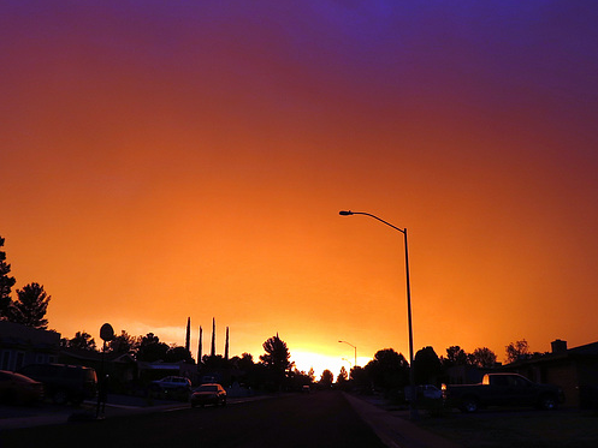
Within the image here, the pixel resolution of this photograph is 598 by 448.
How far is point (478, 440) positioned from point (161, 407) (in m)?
23.3

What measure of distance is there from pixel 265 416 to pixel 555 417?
13012mm

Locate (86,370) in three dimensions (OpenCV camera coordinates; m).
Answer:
(-11.03, 7.59, 31.39)

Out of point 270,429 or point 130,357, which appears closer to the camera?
point 270,429

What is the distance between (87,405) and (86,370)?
11.2ft

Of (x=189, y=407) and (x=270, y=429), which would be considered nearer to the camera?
(x=270, y=429)

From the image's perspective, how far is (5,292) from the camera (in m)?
74.7

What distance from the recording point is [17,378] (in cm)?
2759

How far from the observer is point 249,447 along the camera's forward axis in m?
15.4

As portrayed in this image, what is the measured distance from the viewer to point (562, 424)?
2184 cm

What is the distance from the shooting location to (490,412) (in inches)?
1302

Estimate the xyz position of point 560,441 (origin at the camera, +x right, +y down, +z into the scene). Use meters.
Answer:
(6.83, 5.71, 16.49)

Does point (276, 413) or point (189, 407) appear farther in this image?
point (189, 407)

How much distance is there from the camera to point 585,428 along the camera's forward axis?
19945 mm

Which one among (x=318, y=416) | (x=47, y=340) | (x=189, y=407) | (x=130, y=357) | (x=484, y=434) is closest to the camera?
(x=484, y=434)

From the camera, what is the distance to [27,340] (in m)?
46.4

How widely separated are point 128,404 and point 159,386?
55.0ft

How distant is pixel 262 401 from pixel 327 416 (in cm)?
2467

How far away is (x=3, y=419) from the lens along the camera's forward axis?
21.3m

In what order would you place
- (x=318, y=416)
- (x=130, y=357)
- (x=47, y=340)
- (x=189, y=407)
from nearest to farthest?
(x=318, y=416) < (x=189, y=407) < (x=47, y=340) < (x=130, y=357)

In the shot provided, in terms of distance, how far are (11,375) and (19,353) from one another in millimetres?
19466

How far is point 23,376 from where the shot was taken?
93.2ft

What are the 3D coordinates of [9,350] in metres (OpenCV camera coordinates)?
(-21.03, 9.16, 43.71)
